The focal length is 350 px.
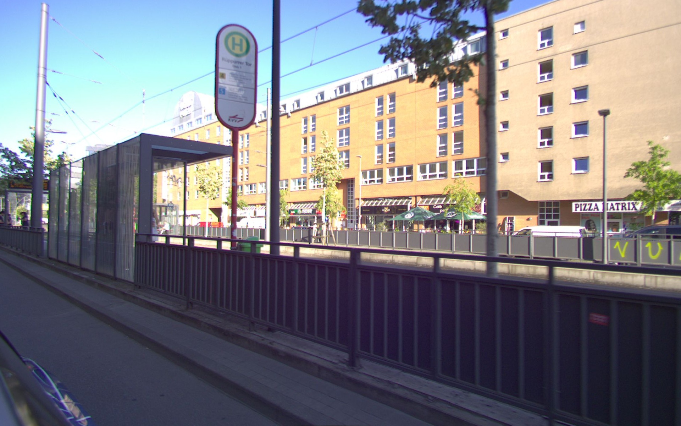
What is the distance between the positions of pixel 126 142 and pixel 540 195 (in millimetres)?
30817

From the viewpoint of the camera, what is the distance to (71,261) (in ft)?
29.8

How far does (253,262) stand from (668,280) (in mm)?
12312

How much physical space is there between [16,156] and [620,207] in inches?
1448

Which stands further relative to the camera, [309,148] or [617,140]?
[309,148]

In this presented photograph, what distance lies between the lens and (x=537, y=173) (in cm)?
2951

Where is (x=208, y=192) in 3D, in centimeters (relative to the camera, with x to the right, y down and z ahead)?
(-936, -137, 2619)

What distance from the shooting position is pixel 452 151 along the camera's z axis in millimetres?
35270

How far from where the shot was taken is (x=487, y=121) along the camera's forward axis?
285 centimetres

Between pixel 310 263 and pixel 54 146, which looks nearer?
pixel 310 263

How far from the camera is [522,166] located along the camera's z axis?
99.2 ft

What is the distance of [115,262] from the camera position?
272 inches

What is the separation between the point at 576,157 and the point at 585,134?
6.21 ft

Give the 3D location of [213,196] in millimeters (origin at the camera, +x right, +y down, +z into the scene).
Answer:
(-9017, -1123, 26288)

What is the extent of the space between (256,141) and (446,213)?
3766cm

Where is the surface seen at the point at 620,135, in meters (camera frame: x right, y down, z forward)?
(20.98, -5.47, 26.07)

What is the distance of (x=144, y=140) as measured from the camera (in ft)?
20.5

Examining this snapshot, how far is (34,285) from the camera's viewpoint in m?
8.04

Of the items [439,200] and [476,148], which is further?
[439,200]

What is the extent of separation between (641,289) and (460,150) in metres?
30.1

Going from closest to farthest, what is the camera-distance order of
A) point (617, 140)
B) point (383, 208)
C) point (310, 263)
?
1. point (310, 263)
2. point (617, 140)
3. point (383, 208)

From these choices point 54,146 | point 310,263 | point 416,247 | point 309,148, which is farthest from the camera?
point 309,148

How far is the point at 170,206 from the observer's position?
6.60m
